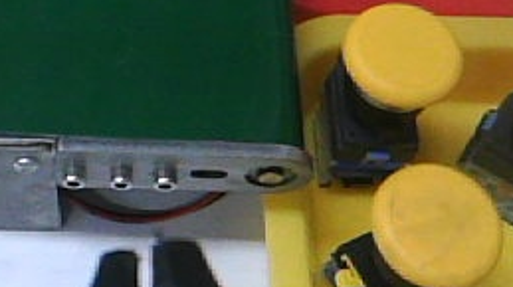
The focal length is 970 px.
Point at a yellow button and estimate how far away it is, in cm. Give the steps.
Location: (436, 222)
Endpoints: (373, 227), (500, 227)
Span in the image = 500 − 373 = 127 px
Physical span ≈ 3.6 cm
Depth = focal length × physical span / span in the image = 970 × 3.6 / 127 = 27.5 cm
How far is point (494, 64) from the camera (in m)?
0.375
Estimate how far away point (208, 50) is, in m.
0.317
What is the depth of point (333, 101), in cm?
35.0
